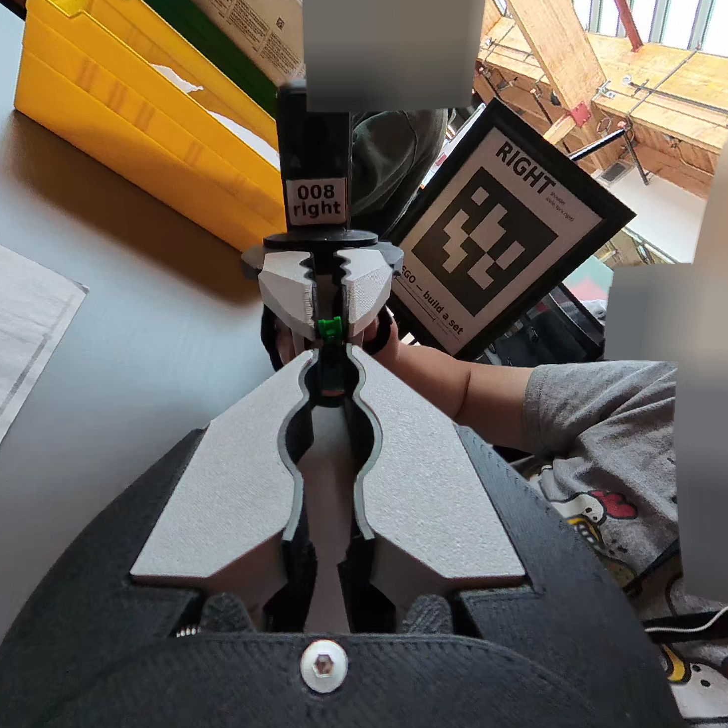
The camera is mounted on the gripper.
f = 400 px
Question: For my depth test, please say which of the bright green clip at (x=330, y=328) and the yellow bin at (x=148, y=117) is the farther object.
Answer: The yellow bin

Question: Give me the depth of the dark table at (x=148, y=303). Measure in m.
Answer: ~0.302 m

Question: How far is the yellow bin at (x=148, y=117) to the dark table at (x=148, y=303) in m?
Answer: ~0.183 m

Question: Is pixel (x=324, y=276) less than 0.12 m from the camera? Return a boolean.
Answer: False

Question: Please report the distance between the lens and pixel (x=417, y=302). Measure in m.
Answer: ~0.670 m

